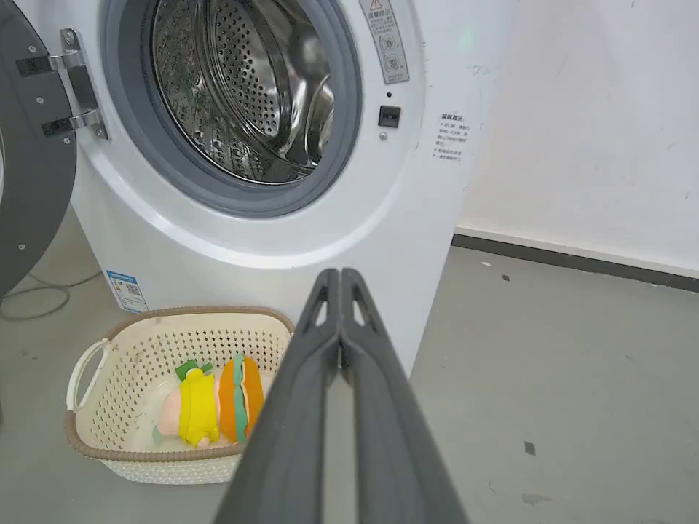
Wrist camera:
1. Say the depth of the surface at <67, 247>. (in metres)
about 0.955 m
2. Say the depth of the surface at <52, 41>. (in metres)
about 0.421 m
3. Say the depth of the surface at <182, 445>. (in metres)
about 0.530 m
